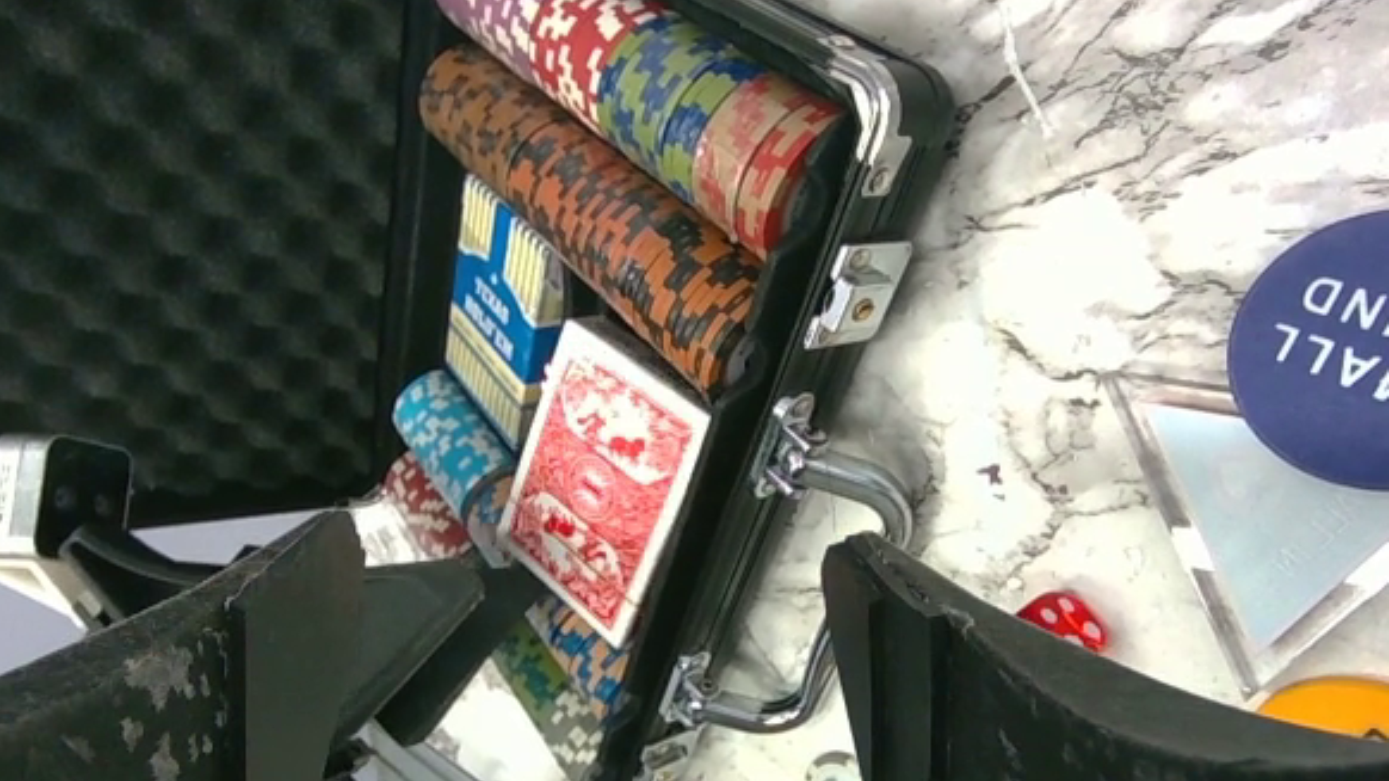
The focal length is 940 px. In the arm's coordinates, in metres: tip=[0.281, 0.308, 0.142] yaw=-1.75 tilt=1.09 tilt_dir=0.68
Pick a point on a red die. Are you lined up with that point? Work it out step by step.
Red die: at (1068, 607)
Spot straight below the gripper: (1052, 434)
Error right in the image ~ 0.008 m
Error up in the image ~ -0.040 m
Image right, in the arm's axes = (cos(yaw), sin(yaw)) = (cos(-1.75), sin(-1.75)) = (-0.178, -0.984)
Image up, in the arm's axes = (-sin(yaw), cos(yaw)) = (0.984, -0.178)
Move = error right * image right + error up * image up = 0.008 * (-0.178, -0.984) + (-0.040) * (0.984, -0.178) = (-0.041, -0.001) m
New position = tip + move = (0.281, 0.308) + (-0.041, -0.001) = (0.240, 0.307) m
Distance to move = sqrt((-0.041)**2 + (-0.001)**2) = 0.041 m
Lined up (within 0.02 m)? 0.041 >= 0.02, so no
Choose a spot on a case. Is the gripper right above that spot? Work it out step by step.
Case: at (165, 199)
Spot straight below the gripper: (1052, 434)
Error right in the image ~ -0.290 m
Error up in the image ~ 0.057 m
Image right, in the arm's axes = (cos(yaw), sin(yaw)) = (cos(-1.75), sin(-1.75)) = (-0.178, -0.984)
Image up, in the arm's axes = (-sin(yaw), cos(yaw)) = (0.984, -0.178)
Move = error right * image right + error up * image up = -0.290 * (-0.178, -0.984) + 0.057 * (0.984, -0.178) = (0.108, 0.275) m
New position = tip + move = (0.281, 0.308) + (0.108, 0.275) = (0.389, 0.583) m
Distance to move = sqrt(0.108**2 + 0.275**2) = 0.295 m
Lined up (within 0.02 m)? 0.295 >= 0.02, so no
